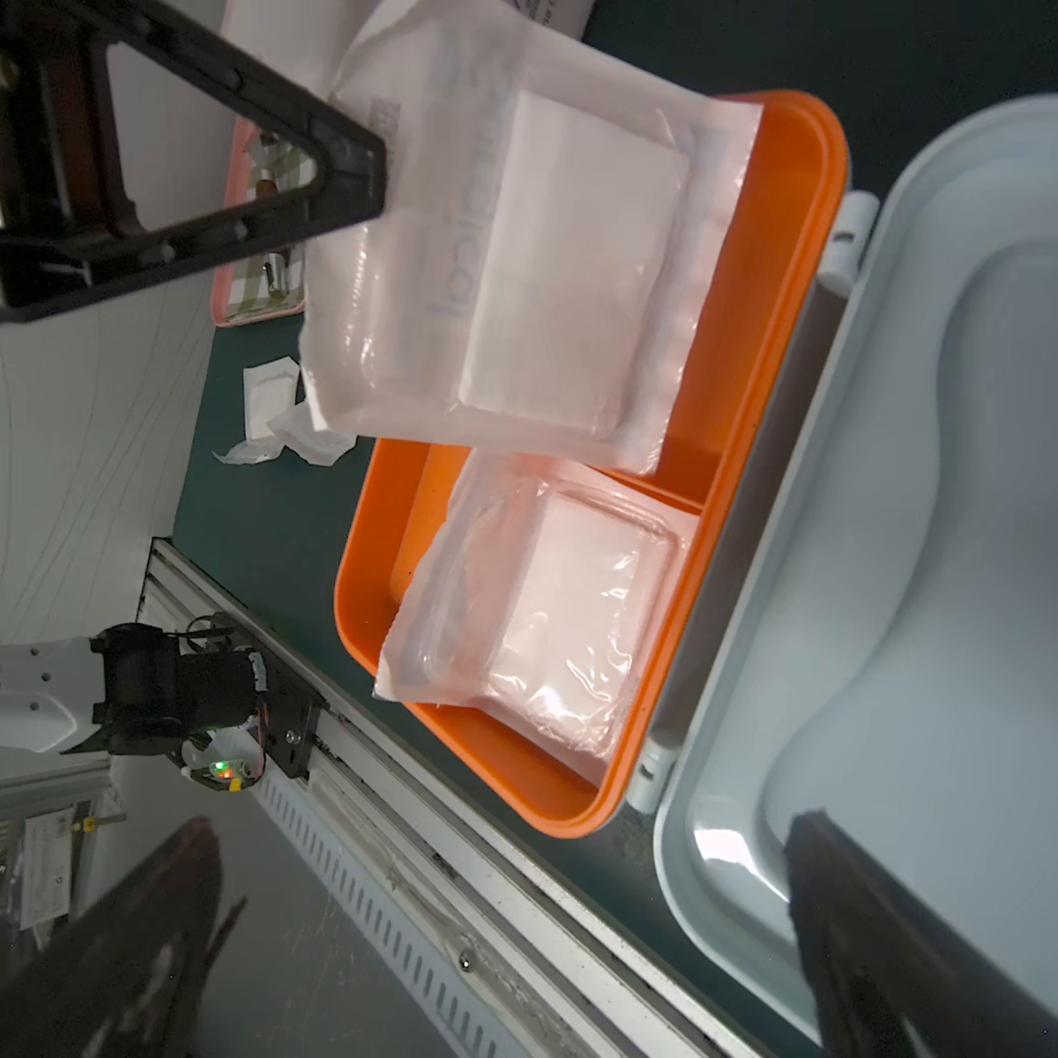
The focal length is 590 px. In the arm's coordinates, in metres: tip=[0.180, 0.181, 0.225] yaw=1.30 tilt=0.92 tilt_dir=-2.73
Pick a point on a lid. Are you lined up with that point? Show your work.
Lid: pixel (1020, 666)
Spot straight below the gripper: (738, 761)
Error right in the picture ≈ 0.070 m
Error up in the picture ≈ 0.028 m
Picture right, in the arm's axes = (cos(yaw), sin(yaw)) = (cos(1.30), sin(1.30)) = (0.267, 0.964)
Picture up, in the arm's axes = (-sin(yaw), cos(yaw)) = (-0.964, 0.267)
Move = error right × picture right + error up × picture up = 0.070 × (0.267, 0.964) + 0.028 × (-0.964, 0.267) = (-0.008, 0.075) m
Target = tip + move = (0.180, 0.181) + (-0.008, 0.075) = (0.172, 0.256) m
Length of the move = √((-0.008)² + 0.075²) = 0.075 m
Lined up (within 0.02 m)? 0.075 ≥ 0.02, so no
